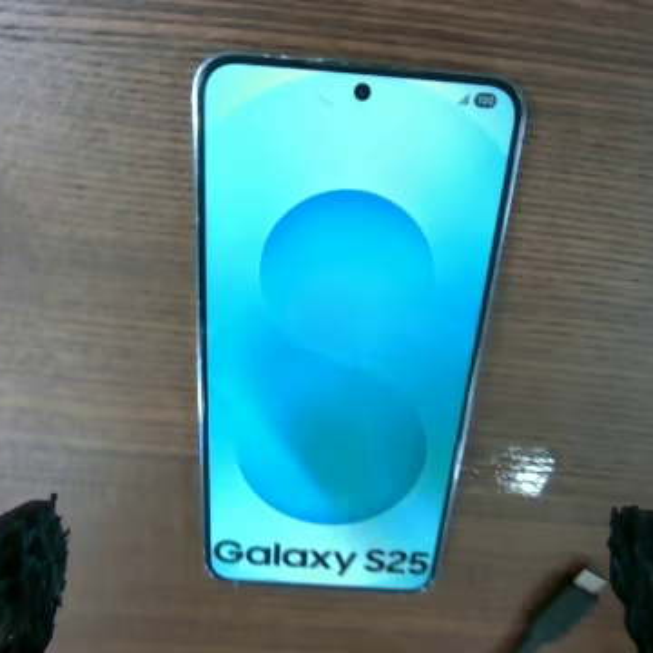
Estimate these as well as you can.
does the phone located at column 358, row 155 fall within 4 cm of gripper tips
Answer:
nope
